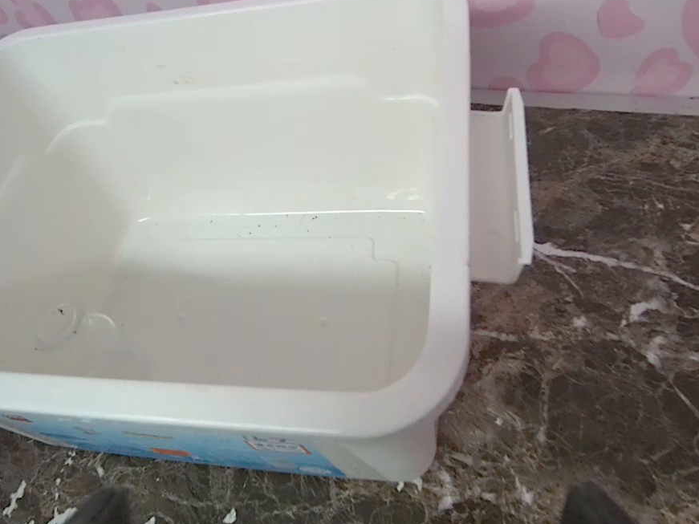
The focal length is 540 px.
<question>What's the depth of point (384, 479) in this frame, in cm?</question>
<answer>31.6 centimetres</answer>
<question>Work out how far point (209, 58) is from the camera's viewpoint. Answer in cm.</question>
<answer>34.1 centimetres</answer>
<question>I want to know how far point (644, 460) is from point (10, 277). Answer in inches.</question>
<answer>15.8 inches</answer>
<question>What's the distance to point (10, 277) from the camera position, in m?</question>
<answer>0.361 metres</answer>
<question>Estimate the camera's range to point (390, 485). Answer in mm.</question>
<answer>329 millimetres</answer>
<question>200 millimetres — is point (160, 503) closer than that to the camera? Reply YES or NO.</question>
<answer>NO</answer>
